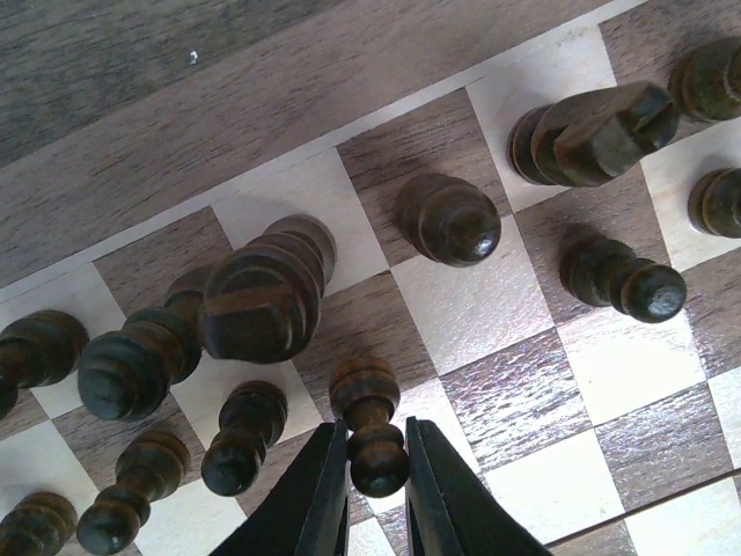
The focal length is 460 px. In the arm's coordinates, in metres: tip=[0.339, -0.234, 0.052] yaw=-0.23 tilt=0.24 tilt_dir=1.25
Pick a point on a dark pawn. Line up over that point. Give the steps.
Dark pawn: pixel (366, 392)
Going straight down, the gripper lands at: (378, 447)
Error right in the image ≈ -0.003 m
Error up in the image ≈ 0.012 m
Image right, in the arm's axes = (cos(yaw), sin(yaw)) = (cos(-0.23), sin(-0.23)) = (0.974, -0.228)
Image up, in the arm's axes = (-sin(yaw), cos(yaw)) = (0.228, 0.974)
Move = error right × image right + error up × image up = -0.003 × (0.974, -0.228) + 0.012 × (0.228, 0.974) = (0.000, 0.012) m
Goal = tip + move = (0.339, -0.234) + (0.000, 0.012) = (0.339, -0.222) m
Length of the move = √(0.000² + 0.012²) = 0.012 m
Lined up to begin with (within 0.02 m)? 0.012 < 0.02, so yes
